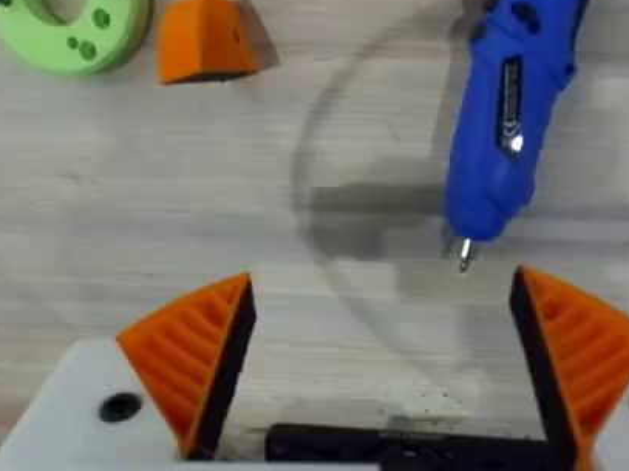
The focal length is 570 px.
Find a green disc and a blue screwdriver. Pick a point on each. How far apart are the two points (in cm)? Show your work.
Green disc: at (82, 45), depth: about 30.7 cm
Blue screwdriver: at (523, 37), depth: about 26.9 cm
Gap in the image plane: about 22.9 cm
Depth gap = 30.7 - 26.9 = 3.8 cm
Total distance = sqrt(gap in the image plane^2 + depth gap^2) = sqrt(22.9^2 + 3.8^2) = 23.2 cm
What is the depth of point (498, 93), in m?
0.28
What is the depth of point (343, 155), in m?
0.33
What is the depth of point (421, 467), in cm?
36.7
